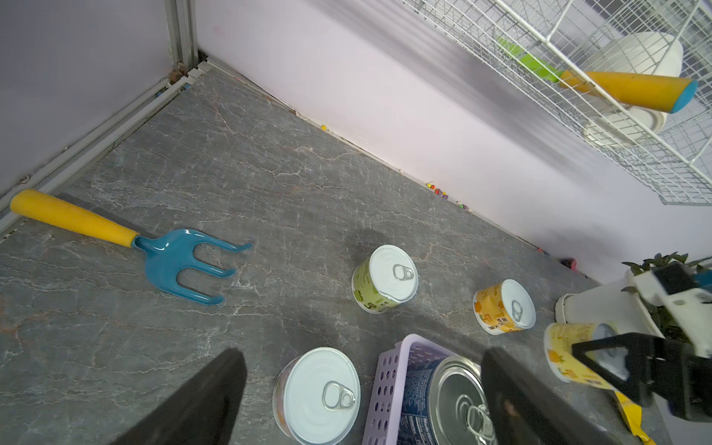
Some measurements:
Query: What lateral offset do the fingertips have to make up to be aligned with the blue garden fork? Round it. Answer in a sentence.
Result: That's 22 cm to the left.
Query: What advance is still needed to bring the fingertips level with the blue garden fork? Round it. Tell me briefly.
Result: Roughly 18 cm.
Query: Left or right: which way must the jaws travel to line up with the basket @ (416, 349)? Answer in a sentence.
Result: I'd say right.
Query: I need the approach-axis distance from the fingertips to the basket @ (416, 349). Round it. Answer in a sentence.
Result: That'd be 13 cm.
